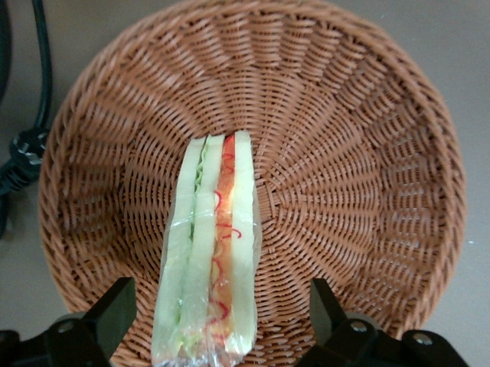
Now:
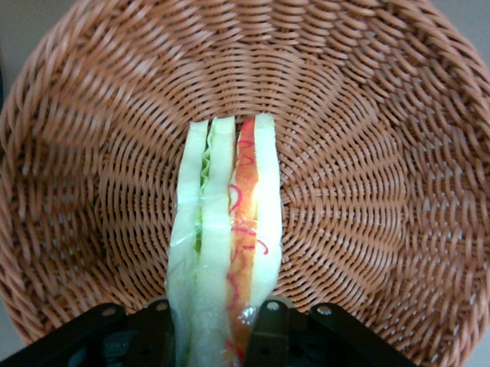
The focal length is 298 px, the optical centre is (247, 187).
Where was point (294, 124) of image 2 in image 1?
[290, 139]
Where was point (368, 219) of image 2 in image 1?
[344, 224]
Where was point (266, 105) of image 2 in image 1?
[269, 121]
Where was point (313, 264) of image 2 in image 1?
[295, 256]
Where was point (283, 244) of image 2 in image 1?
[271, 237]
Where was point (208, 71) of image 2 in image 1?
[223, 88]
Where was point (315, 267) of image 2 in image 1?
[296, 259]
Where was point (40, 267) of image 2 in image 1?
[75, 236]
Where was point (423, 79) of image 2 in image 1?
[398, 114]
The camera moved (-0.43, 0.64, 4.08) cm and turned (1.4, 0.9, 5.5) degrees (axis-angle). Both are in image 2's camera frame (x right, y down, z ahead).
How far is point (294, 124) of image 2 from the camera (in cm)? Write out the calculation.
Same point in image 1: (290, 139)
Lens distortion: small
Corrected for the turn = (290, 139) rotated by (-1.4, -0.9, -5.5) degrees = (281, 143)
Parallax in y = 143 − 124 = 19 px
Pixels from centre = 143 − 187 = -44 px
Depth = (focal length × move down − pixels from centre × move ahead) ÷ parallax = (298 × 0.64 − (-44) × 4.08) ÷ 19 = (190.72 − (-179.52)) ÷ 19 = 370.24 ÷ 19 = 19.5 cm
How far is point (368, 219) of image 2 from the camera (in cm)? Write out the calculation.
Same point in image 1: (344, 224)
Lens distortion: small
Corrected for the turn = (344, 224) rotated by (-1.4, -0.9, -5.5) degrees = (343, 222)
Parallax in x = 343 − 368 = -25 px
Pixels from centre = 343 − 247 = 96 px
Depth = (focal length × move right − pixels from centre × move ahead) ÷ parallax = (298 × (-0.43) − 96 × 4.08) ÷ (-25) = (-128.14 − 391.68) ÷ (-25) = -519.82 ÷ (-25) = 20.8 cm
